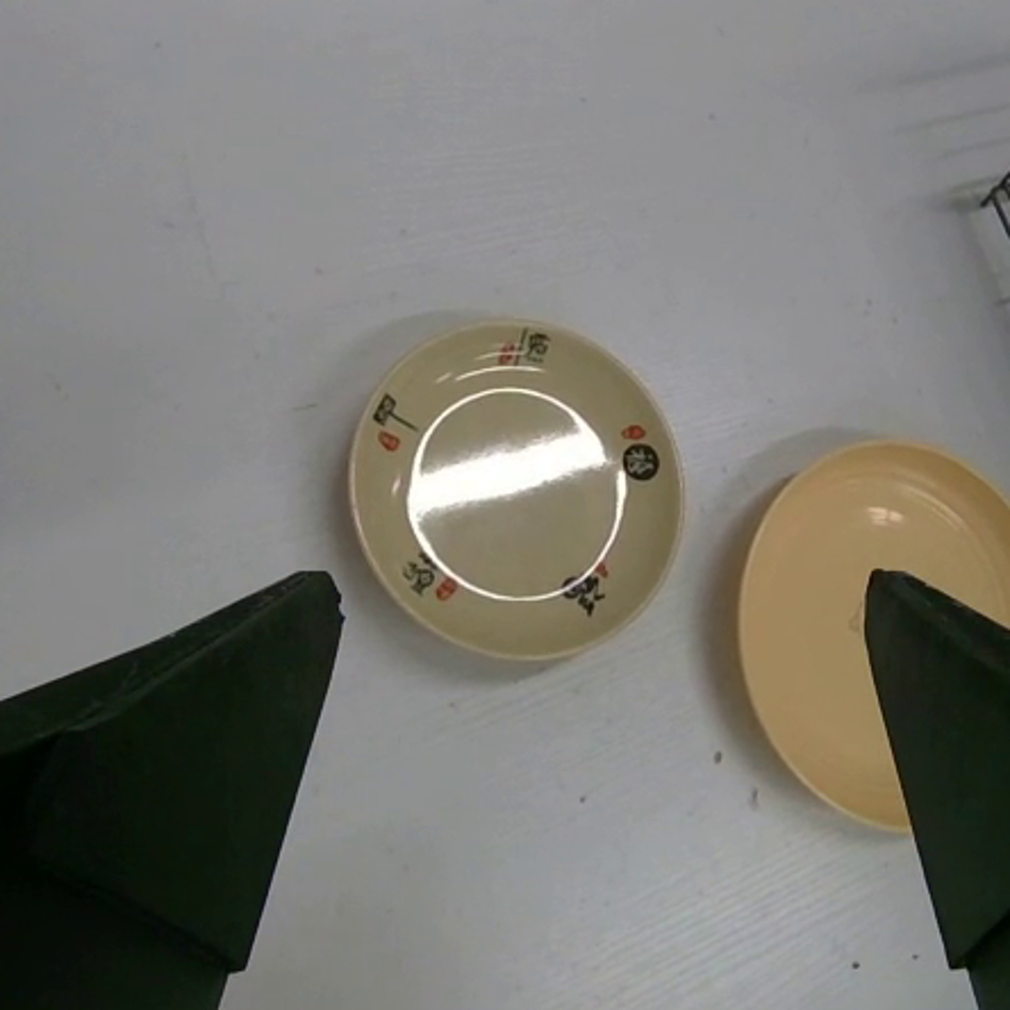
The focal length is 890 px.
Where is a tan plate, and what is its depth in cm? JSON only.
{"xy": [515, 462], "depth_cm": 40.3}
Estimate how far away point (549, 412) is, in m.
0.410
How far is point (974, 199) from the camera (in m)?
0.552
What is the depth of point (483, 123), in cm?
44.2
